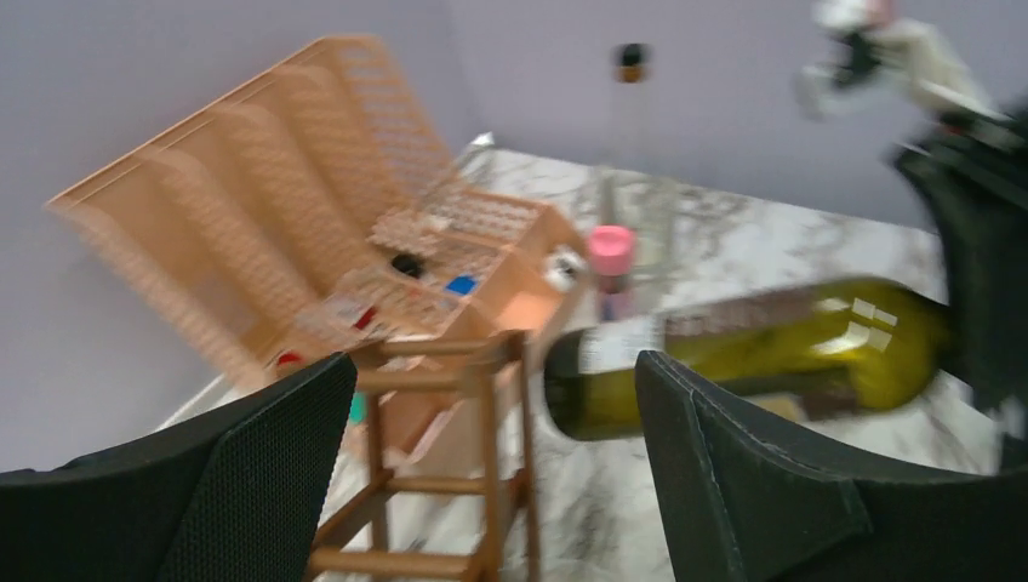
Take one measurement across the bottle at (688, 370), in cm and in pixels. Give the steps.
True size ≈ 20.8 cm
Edge pixels: (544, 392), (949, 332)
Size in the image = √((949 - 544)² + (392 - 332)²) = 409 px
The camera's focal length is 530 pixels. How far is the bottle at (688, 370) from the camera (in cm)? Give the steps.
Depth = focal length × true size / size in the image = 530 × 20.8 / 409 = 27.0 cm
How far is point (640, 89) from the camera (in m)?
0.480
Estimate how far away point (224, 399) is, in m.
0.601
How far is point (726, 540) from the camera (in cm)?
8.9
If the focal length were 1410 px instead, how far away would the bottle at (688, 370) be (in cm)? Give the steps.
Depth = focal length × true size / size in the image = 1410 × 20.8 / 409 = 71.7 cm
